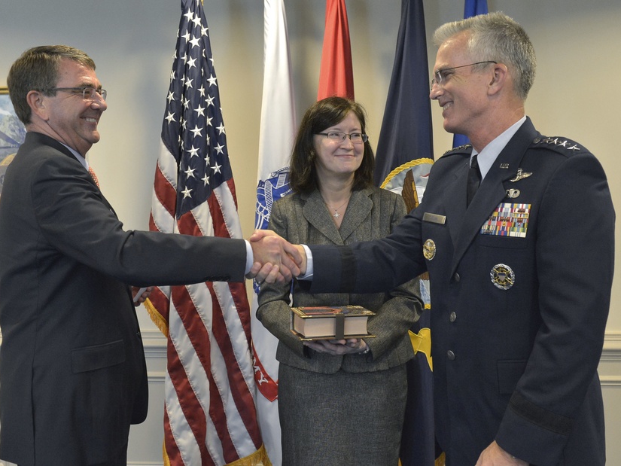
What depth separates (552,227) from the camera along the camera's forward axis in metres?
1.33

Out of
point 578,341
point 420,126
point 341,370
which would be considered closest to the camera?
point 578,341

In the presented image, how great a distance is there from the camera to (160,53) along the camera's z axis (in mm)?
3145

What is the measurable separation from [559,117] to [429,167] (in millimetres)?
880

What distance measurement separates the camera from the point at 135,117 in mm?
3172

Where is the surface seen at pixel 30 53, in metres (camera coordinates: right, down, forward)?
(-0.92, -0.59, 1.87)

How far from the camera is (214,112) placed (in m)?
2.81

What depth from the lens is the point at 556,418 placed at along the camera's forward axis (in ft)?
4.25

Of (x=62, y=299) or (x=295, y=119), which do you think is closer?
(x=62, y=299)

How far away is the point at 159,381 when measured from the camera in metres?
3.24

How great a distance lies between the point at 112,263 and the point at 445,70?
42.8 inches

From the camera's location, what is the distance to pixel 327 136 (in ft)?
7.87

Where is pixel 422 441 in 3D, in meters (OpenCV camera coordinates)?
(0.48, 0.89, 2.47)

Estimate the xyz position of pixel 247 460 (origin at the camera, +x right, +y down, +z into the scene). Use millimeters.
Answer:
(-317, 1139, 2884)

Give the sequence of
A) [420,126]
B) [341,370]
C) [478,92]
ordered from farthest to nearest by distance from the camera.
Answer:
1. [420,126]
2. [341,370]
3. [478,92]

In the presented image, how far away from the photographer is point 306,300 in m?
2.23

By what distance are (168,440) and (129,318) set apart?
117 centimetres

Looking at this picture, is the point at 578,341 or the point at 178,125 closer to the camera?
the point at 578,341

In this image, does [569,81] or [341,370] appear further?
[569,81]

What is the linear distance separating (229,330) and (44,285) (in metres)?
1.27

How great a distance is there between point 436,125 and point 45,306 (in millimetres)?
2228

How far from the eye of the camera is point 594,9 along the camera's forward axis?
2993 millimetres

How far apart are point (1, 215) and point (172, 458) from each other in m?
1.60
